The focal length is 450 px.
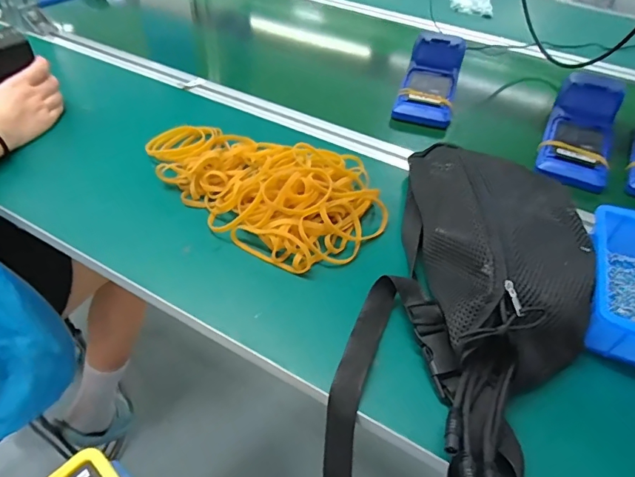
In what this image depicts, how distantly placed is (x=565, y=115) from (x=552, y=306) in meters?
0.380

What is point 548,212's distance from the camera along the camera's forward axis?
1.405 ft

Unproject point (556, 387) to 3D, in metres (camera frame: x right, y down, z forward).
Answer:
(0.187, 0.116, 0.355)

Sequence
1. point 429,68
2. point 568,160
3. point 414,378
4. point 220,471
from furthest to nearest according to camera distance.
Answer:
point 220,471 → point 429,68 → point 568,160 → point 414,378

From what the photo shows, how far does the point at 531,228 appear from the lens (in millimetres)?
389

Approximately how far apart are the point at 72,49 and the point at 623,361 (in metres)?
0.867

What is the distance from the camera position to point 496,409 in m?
0.322

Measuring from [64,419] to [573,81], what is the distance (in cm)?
99.9

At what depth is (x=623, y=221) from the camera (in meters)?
0.434

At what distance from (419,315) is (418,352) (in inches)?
1.20

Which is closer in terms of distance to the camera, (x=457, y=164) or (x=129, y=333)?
(x=457, y=164)

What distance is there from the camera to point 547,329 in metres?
0.342

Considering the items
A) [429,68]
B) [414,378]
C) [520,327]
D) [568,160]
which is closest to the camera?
[520,327]

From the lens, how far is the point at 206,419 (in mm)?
993

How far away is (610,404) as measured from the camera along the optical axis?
0.349m

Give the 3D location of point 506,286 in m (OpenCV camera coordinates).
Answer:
(0.143, 0.036, 0.343)

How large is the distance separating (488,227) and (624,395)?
16.9 centimetres

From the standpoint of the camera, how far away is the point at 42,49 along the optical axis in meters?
0.755

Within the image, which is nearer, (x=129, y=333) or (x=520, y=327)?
(x=520, y=327)

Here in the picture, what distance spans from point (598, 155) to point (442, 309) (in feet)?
1.104

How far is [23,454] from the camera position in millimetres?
976

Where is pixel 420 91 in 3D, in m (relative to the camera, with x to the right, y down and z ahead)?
(0.146, -0.209, 0.643)

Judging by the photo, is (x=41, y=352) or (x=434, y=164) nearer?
(x=434, y=164)
